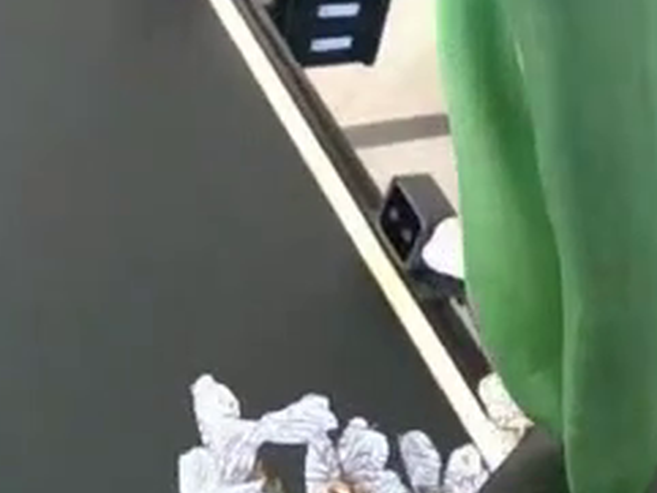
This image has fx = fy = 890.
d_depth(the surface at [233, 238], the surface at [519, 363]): 472mm.
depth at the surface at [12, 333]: 498mm.
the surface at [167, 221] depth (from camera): 569mm.
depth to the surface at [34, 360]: 489mm.
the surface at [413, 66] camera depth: 2251mm.
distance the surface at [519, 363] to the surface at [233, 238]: 478mm.
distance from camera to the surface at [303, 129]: 650mm.
